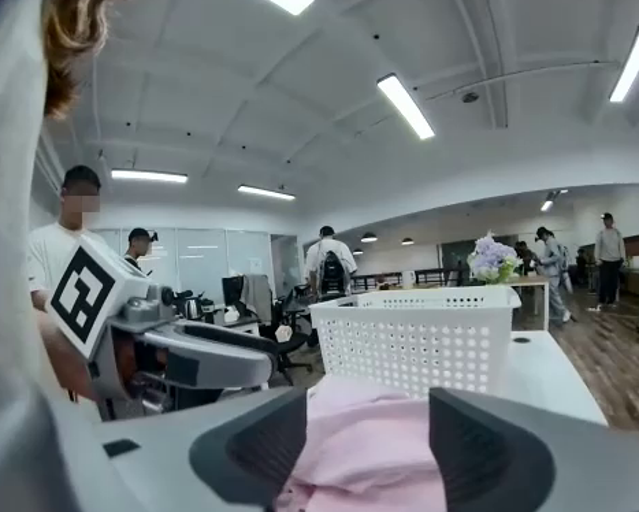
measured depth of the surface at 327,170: 5.10 metres
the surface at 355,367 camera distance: 0.32 metres
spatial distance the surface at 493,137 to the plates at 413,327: Not found
